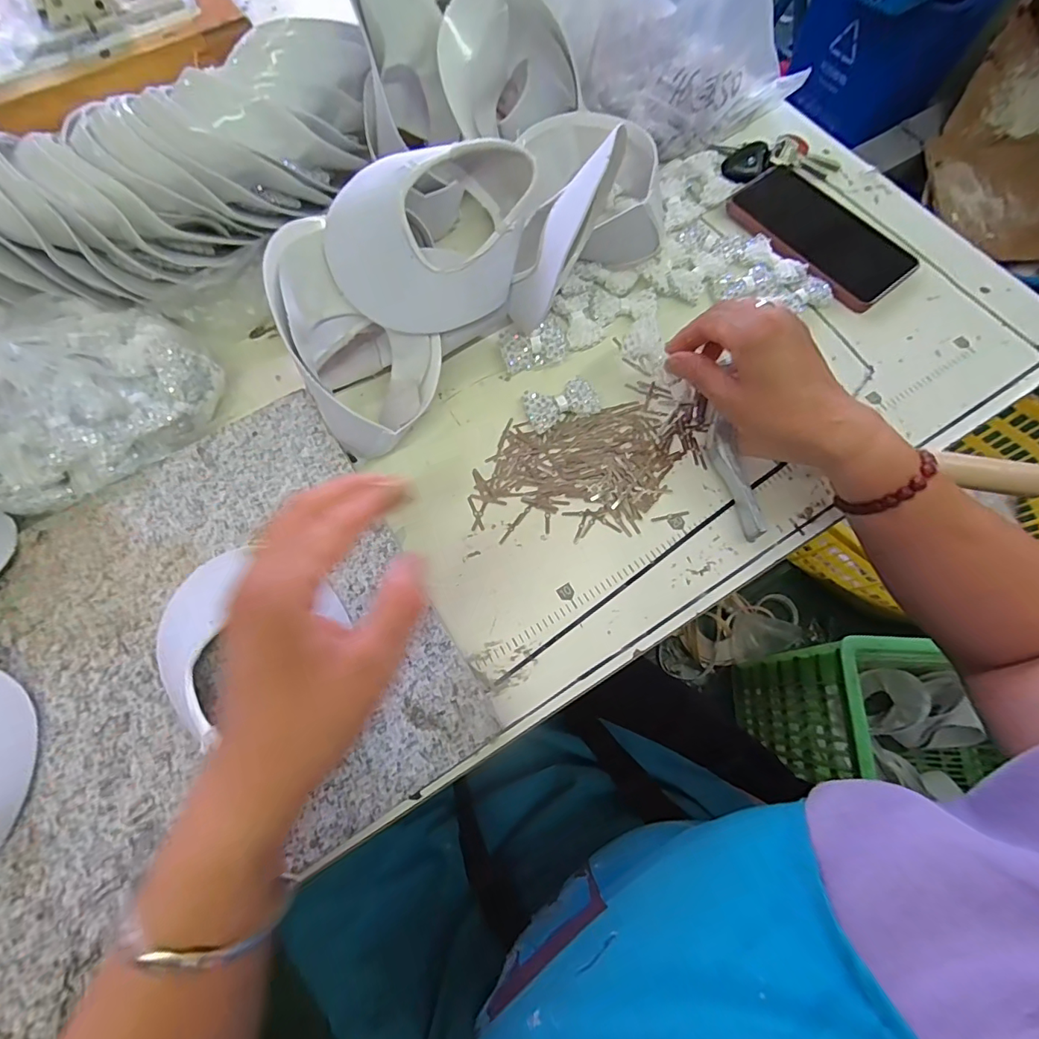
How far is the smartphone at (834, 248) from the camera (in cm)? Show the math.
Edges: (751, 182), (891, 290)
True size across the line of sight ≈ 15.7 cm
Size in pixels = √((891 − 751)² + (290 − 182)²) = 177 px
Focal length ≈ 490 px
Distance from the camera = focal length × true size / size in pixels = 490 × 15.7 / 177 = 43.5 cm
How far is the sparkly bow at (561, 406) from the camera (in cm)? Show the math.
Edges: (525, 417), (595, 390)
True size across the line of sight ≈ 6.0 cm
Size in pixels = √((595 − 525)² + (417 − 390)²) = 75 px
Distance from the camera = focal length × true size / size in pixels = 490 × 6.0 / 75 = 39.2 cm
